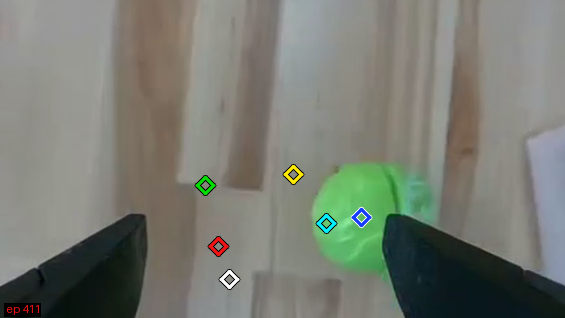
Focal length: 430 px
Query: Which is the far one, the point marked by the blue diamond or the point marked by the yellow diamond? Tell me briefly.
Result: The point marked by the yellow diamond is further away.
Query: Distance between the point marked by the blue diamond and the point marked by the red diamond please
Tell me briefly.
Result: That's roughly 0.077 meters.
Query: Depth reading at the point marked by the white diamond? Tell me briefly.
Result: Approximately 0.222 meters.
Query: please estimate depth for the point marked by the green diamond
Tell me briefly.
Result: Depth: 0.223 meters.
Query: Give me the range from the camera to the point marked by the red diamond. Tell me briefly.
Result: Maybe 0.222 meters.
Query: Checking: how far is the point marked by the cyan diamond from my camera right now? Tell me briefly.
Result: It's about 0.195 meters away.
